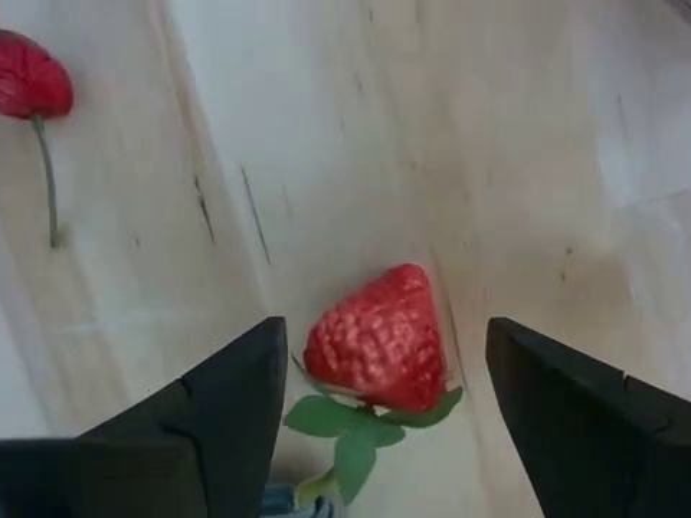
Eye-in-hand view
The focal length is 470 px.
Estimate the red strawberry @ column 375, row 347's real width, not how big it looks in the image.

1.1 in

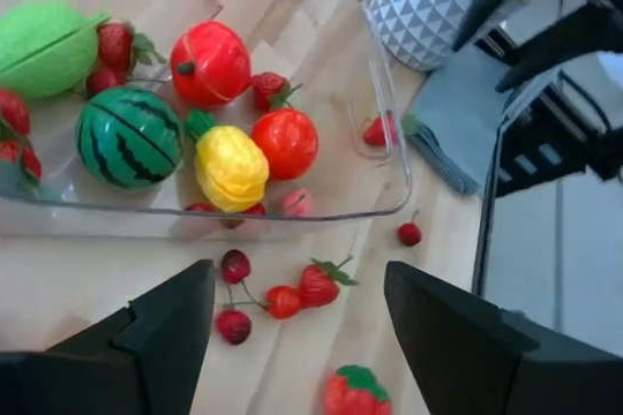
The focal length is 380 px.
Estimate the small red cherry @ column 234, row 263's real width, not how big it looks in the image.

0.8 in

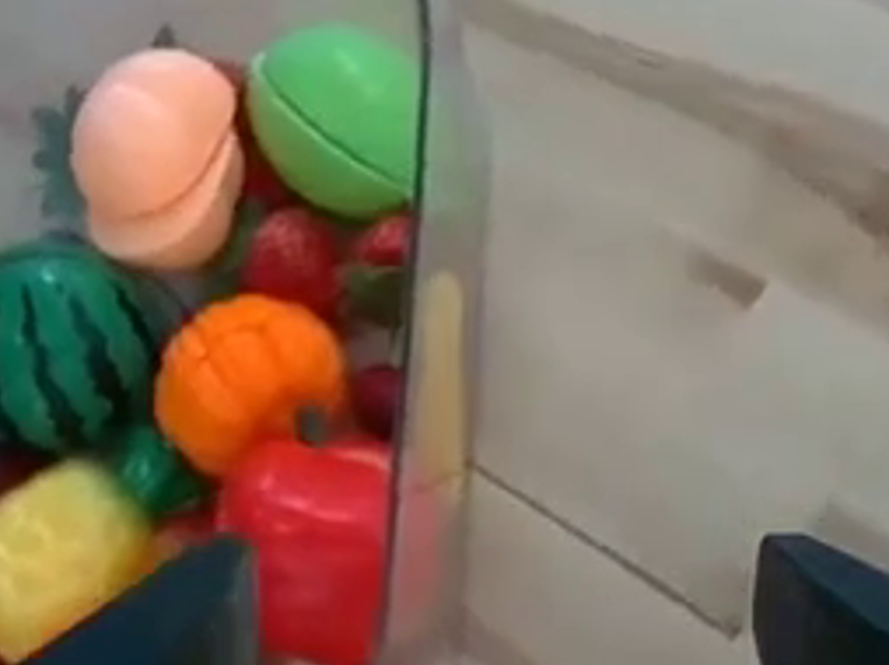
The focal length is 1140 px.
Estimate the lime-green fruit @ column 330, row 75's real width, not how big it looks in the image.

1.9 in

